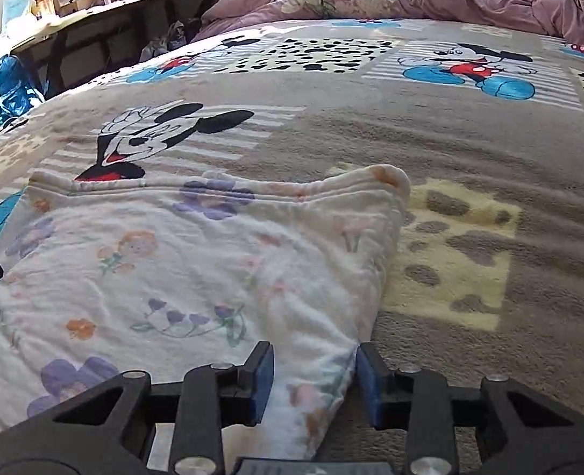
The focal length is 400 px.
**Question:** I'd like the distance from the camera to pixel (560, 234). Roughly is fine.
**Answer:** 8 inches

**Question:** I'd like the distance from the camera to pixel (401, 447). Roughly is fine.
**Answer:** 5 inches

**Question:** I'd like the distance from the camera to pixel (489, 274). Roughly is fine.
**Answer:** 8 inches

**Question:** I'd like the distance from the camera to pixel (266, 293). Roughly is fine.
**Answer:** 8 inches

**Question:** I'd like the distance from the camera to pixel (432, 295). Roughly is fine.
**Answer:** 8 inches

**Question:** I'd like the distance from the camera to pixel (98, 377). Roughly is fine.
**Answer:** 6 inches

